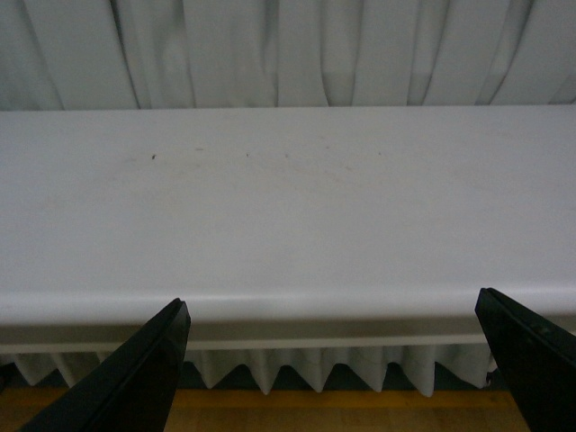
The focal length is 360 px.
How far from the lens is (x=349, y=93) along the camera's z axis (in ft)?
1.93

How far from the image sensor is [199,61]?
20.95 inches

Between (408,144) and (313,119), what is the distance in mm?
155

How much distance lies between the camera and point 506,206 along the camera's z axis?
0.38 meters

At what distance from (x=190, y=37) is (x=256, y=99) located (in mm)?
133

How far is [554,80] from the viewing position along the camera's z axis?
556 millimetres

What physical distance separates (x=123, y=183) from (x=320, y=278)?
0.28 meters

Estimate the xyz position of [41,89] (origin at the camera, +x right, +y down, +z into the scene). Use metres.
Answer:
(-0.389, -0.206, 0.560)

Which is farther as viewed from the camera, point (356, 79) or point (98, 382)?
point (356, 79)

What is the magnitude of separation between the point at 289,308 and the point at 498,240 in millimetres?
209

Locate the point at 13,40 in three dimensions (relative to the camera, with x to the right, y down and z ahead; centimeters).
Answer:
(-39.8, -26.2, 51.6)

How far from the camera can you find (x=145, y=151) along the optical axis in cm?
49.4

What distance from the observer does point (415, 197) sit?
15.54 inches

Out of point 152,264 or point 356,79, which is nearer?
point 152,264

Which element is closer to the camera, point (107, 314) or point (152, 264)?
point (107, 314)

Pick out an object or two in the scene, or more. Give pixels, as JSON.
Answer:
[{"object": "pleated white skirt", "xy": [312, 370]}]

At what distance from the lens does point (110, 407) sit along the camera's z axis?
0.06 m

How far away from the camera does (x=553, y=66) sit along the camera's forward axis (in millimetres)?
543
